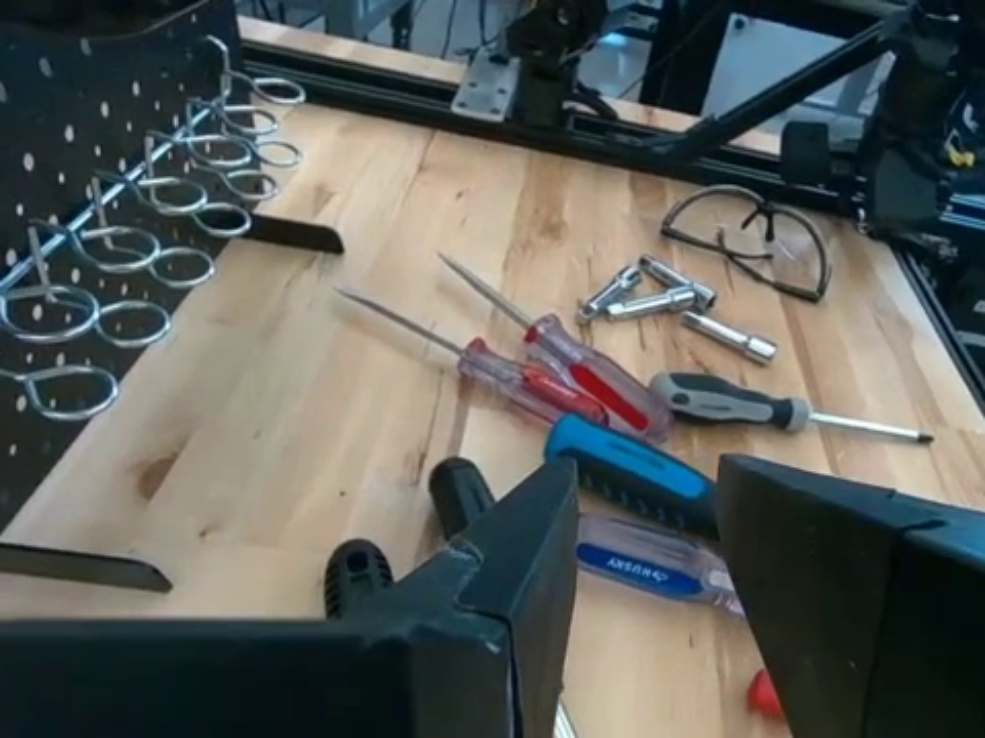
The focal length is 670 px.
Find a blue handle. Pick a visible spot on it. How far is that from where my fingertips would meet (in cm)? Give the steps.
Where the fingertips would meet: pixel (656, 491), depth ≈ 11.0 cm
Blue handle: pixel (633, 472), depth ≈ 34.1 cm
Forward = object depth - fingertip depth = 34.1 - 11.0 = 23.1 cm
Right of the fingertips ≈ 1.0 cm
Down from the fingertips ≈ 3.1 cm
Distance = √(forward² + right² + down²) = √(23.1² + 1.0² + 3.1²) = 23.3 cm
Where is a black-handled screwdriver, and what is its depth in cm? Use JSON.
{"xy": [708, 400], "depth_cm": 40.4}
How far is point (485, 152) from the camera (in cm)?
62.7
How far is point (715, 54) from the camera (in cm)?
111.1
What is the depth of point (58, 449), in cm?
28.3
